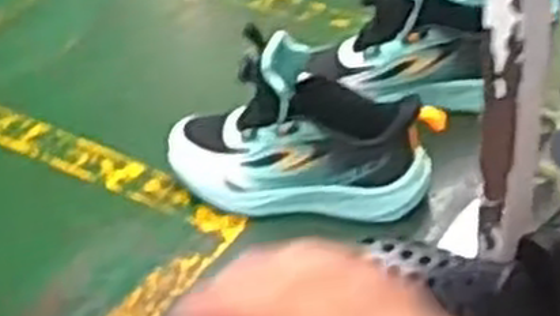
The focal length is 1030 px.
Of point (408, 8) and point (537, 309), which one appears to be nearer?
point (537, 309)

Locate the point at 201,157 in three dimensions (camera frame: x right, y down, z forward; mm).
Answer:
(-64, 0, 843)

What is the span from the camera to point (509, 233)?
58.1 centimetres

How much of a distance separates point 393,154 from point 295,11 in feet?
1.045

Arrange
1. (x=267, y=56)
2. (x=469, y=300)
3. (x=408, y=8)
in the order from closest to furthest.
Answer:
1. (x=469, y=300)
2. (x=267, y=56)
3. (x=408, y=8)

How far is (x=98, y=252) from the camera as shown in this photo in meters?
0.820

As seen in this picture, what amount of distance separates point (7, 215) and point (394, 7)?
17.15 inches

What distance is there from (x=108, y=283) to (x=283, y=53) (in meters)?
0.225

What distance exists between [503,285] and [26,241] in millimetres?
606

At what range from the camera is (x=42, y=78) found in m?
1.020

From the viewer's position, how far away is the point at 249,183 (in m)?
0.826

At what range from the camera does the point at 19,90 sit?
100.5cm

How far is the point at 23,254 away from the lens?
1018 millimetres

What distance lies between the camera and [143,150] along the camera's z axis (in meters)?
0.916

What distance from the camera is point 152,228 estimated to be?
843mm

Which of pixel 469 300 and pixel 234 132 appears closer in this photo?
pixel 469 300

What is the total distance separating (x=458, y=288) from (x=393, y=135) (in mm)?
258

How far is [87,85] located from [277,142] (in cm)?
27.5

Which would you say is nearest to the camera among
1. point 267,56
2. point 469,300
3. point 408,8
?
point 469,300

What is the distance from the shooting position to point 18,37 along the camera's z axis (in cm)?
108.5

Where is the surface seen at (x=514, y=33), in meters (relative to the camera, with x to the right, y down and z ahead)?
(0.114, -0.060, 0.502)

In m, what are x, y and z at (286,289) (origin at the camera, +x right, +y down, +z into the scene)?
(0.002, 0.044, 0.340)

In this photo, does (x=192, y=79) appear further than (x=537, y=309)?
Yes
